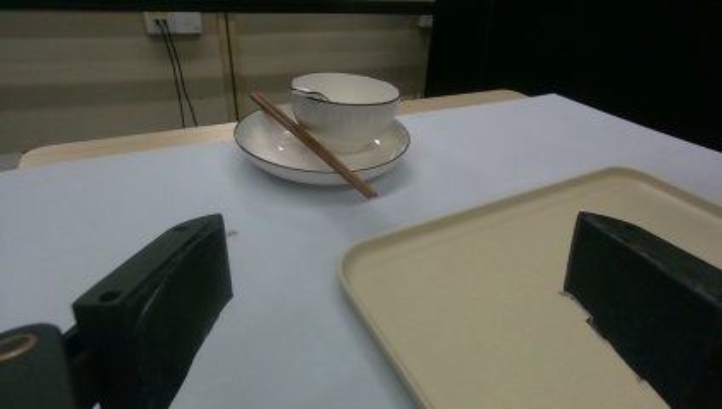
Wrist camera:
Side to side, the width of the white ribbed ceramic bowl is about 101 mm.
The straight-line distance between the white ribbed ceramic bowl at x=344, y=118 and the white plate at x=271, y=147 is 98 mm.
